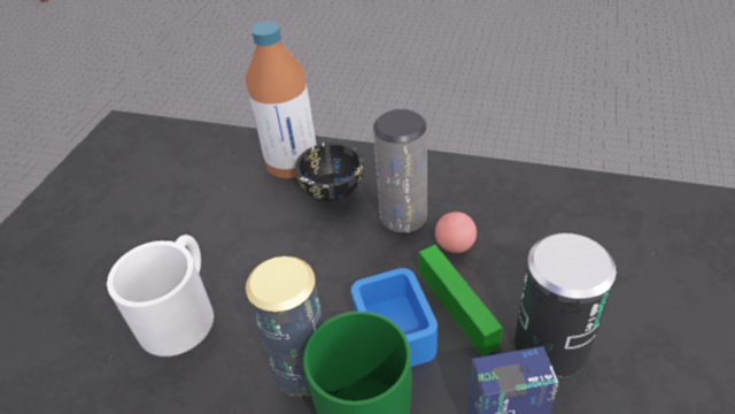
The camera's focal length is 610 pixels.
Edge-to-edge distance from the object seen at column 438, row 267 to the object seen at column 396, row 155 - 5.2 cm
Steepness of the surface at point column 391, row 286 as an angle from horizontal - 90°
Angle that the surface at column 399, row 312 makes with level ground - 0°
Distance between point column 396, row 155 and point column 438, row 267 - 11.6 cm
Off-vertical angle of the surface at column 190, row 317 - 0°
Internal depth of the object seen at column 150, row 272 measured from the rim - 7.6 cm
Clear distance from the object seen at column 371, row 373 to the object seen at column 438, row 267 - 8.1 cm
